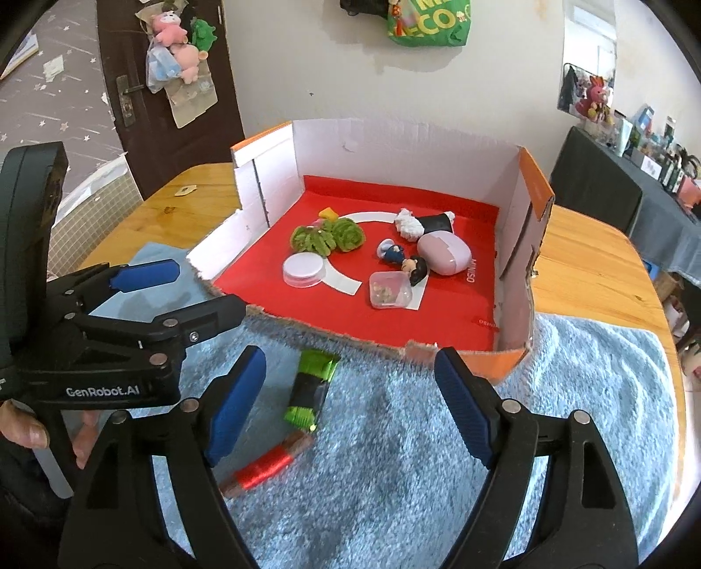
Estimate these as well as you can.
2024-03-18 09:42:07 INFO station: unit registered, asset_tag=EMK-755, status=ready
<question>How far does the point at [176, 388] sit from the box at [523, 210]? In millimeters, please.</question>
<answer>~263mm</answer>
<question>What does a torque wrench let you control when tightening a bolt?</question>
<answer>The amount of torque applied</answer>
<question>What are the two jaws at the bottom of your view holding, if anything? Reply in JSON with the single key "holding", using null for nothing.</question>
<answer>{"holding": null}</answer>
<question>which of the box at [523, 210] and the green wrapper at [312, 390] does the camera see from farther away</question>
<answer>The box is the more distant one.</answer>
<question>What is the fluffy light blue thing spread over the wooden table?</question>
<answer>It looks like a soft towel or blanket.</answer>
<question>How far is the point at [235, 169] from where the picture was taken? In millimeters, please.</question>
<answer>Somewhere near 240mm.</answer>
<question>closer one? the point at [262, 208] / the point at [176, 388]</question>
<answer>The point at [176, 388] sits closer.</answer>
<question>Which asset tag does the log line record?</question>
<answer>The log line records the asset tag EMK-755.</answer>
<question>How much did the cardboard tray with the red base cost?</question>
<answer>Can't tell from a photo.</answer>
